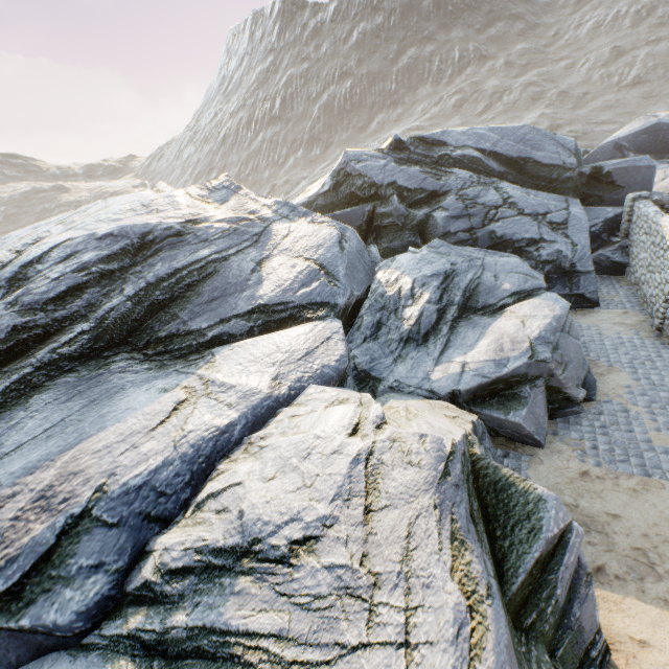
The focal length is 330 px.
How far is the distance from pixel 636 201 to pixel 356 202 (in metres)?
11.8

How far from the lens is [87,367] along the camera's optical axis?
8.17m

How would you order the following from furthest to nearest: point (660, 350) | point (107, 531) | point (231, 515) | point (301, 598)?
point (660, 350)
point (107, 531)
point (231, 515)
point (301, 598)

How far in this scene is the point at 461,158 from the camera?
16250mm

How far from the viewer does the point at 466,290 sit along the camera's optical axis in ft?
33.4

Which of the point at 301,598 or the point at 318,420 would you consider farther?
the point at 318,420

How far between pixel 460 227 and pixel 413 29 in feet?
285

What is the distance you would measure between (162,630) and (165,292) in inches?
311

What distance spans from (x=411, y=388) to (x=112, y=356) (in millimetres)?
7566

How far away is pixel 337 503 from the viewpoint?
12.9ft

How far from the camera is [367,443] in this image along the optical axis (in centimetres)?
440

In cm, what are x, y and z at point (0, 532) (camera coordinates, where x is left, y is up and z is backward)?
(479, -284, -480)

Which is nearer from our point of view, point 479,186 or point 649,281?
point 649,281

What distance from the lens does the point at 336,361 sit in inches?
278

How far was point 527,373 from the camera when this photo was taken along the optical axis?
7785mm

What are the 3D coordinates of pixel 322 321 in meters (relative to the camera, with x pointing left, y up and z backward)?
(0.30, 0.33, -8.33)

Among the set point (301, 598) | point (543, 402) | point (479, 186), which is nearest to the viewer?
point (301, 598)

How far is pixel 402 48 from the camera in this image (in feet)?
238

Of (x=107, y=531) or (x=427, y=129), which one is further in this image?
(x=427, y=129)

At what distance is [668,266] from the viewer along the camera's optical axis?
9.99 meters

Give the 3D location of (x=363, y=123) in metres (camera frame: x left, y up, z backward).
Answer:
(-6.10, 44.71, -71.00)

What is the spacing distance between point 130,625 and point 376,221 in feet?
51.5

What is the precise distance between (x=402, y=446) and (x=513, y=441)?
5.29 m
